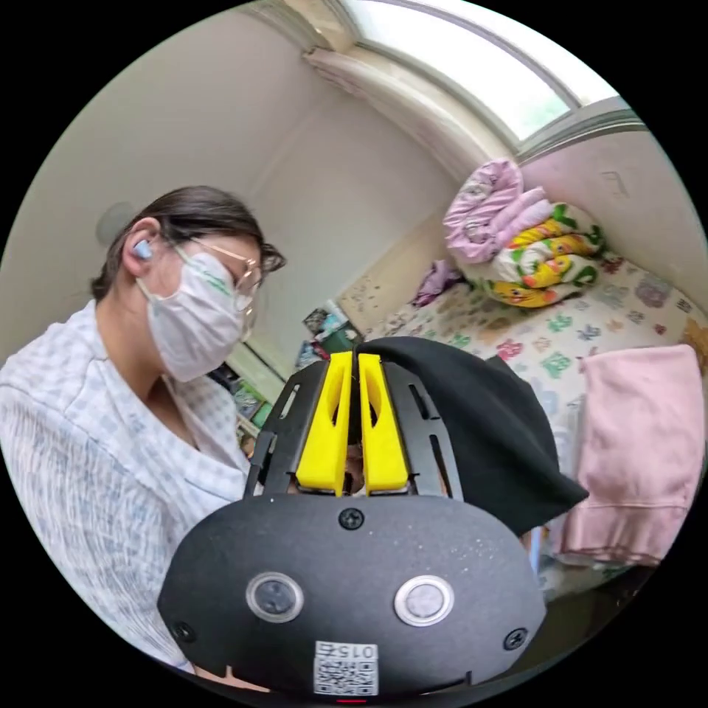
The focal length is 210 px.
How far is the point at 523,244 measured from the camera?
28.06 inches

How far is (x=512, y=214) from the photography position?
2.238ft

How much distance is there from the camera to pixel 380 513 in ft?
0.15

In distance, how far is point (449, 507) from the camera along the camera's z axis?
0.04 metres
